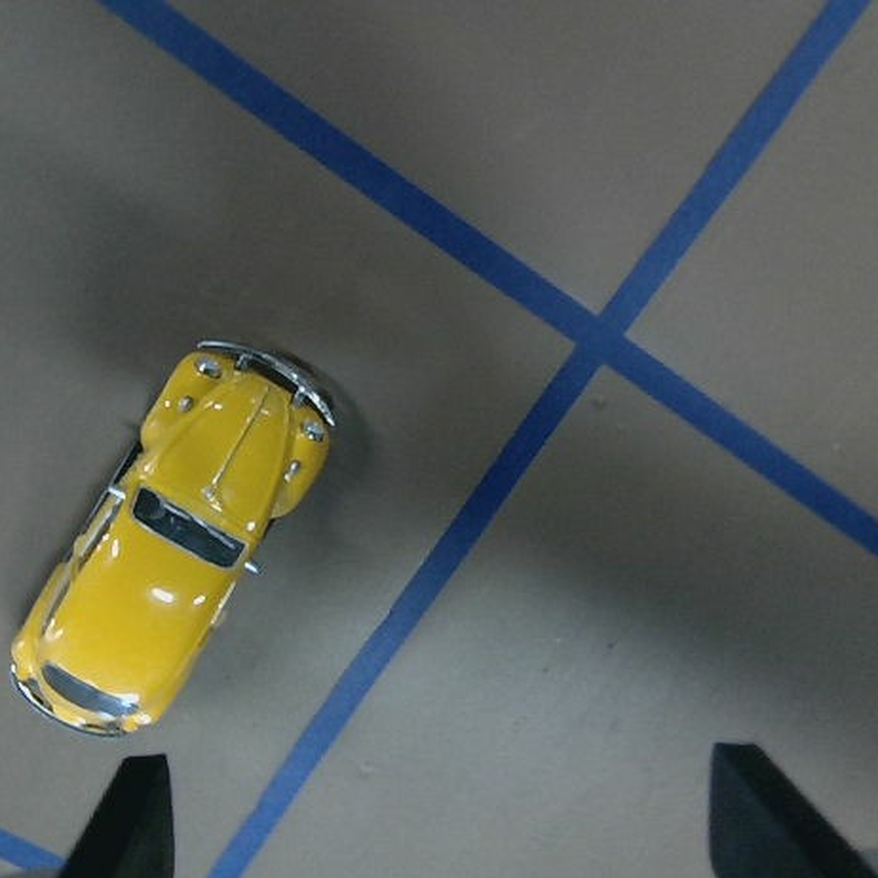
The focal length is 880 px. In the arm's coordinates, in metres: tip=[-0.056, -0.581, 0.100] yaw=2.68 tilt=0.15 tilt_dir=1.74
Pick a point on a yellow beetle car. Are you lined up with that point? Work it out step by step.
Yellow beetle car: at (230, 451)
Spot straight below the gripper: (373, 560)
Error right in the picture ~ -0.040 m
Error up in the picture ~ 0.043 m
Picture right, in the arm's axes = (cos(yaw), sin(yaw)) = (cos(2.68), sin(2.68)) = (-0.895, 0.445)
Picture up, in the arm's axes = (-sin(yaw), cos(yaw)) = (-0.445, -0.895)
Move = error right * picture right + error up * picture up = -0.040 * (-0.895, 0.445) + 0.043 * (-0.445, -0.895) = (0.017, -0.056) m
New position = tip + move = (-0.056, -0.581) + (0.017, -0.056) = (-0.039, -0.637) m
Distance to move = sqrt(0.017**2 + (-0.056)**2) = 0.059 m
Lined up (within 0.02 m)? 0.059 >= 0.02, so no
